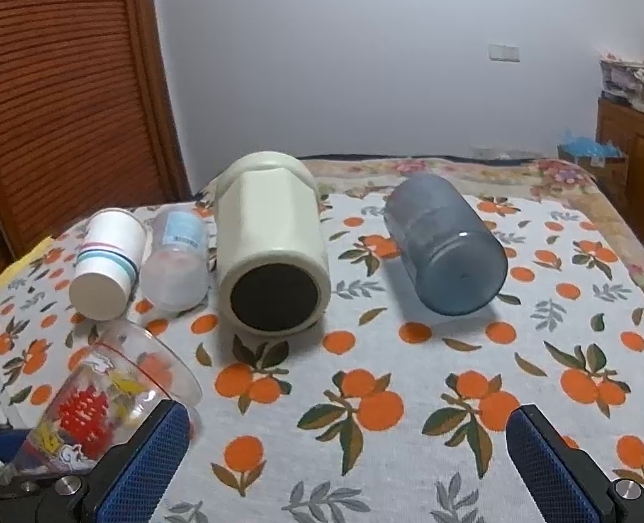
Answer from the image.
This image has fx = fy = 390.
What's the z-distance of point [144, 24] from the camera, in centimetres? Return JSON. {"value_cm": 110.9}
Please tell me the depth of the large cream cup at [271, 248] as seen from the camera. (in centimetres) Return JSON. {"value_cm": 21.4}
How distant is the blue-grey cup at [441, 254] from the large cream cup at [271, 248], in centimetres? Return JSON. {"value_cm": 9.9}
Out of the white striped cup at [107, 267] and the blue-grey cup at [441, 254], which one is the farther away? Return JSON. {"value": "white striped cup"}
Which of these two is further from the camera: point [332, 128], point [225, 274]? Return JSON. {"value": "point [332, 128]"}
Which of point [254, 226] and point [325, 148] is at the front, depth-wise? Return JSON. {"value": "point [254, 226]"}
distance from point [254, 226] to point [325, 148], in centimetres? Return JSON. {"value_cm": 208.0}
